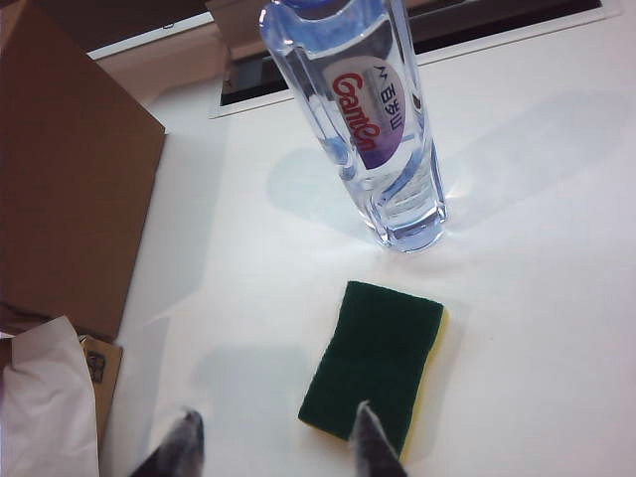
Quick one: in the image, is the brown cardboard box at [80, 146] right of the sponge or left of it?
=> Left.
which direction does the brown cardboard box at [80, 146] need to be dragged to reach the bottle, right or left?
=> Right.
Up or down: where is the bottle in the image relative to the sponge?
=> Up.
